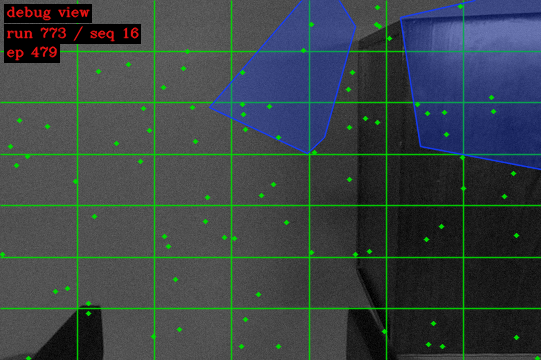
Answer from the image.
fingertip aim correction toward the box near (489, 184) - 24.1 centimetres right and 3.0 centimetres up
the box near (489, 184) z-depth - 40.0 centimetres
